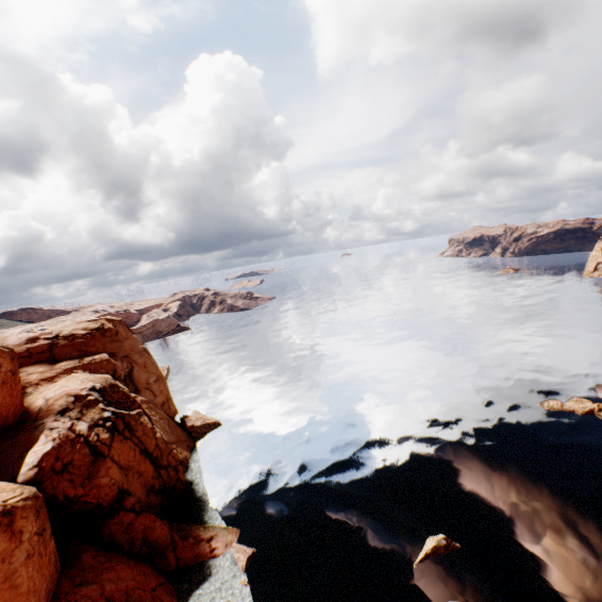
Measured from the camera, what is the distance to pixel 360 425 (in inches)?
1829

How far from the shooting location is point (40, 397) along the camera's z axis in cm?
3460

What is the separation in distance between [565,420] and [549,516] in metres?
16.5

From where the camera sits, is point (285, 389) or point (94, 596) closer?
point (94, 596)

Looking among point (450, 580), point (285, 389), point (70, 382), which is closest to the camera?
point (450, 580)

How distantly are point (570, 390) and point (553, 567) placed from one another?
29.8 metres

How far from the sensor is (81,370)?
45.6 metres

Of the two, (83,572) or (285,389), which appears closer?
(83,572)

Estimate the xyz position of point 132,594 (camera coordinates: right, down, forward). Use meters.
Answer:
(-12.01, 21.03, 23.71)

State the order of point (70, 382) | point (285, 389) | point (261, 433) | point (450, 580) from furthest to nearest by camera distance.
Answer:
1. point (285, 389)
2. point (261, 433)
3. point (70, 382)
4. point (450, 580)

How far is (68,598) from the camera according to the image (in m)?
21.8

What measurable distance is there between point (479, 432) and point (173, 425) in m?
41.4

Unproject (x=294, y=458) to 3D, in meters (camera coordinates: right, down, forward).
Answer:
(-0.81, 20.03, 41.86)

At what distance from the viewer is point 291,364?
75.1 m

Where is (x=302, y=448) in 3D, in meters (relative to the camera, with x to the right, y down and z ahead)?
(0.28, 19.53, 43.76)

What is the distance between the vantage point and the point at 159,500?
34.7 m

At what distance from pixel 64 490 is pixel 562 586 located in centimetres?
3717

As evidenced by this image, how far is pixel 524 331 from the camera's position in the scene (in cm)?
7008

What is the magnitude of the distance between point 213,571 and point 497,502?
26.0 metres

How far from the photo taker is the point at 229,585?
26.6 meters

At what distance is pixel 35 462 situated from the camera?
25484 millimetres

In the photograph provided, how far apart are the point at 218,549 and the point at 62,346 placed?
1368 inches

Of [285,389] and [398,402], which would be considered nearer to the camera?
[398,402]
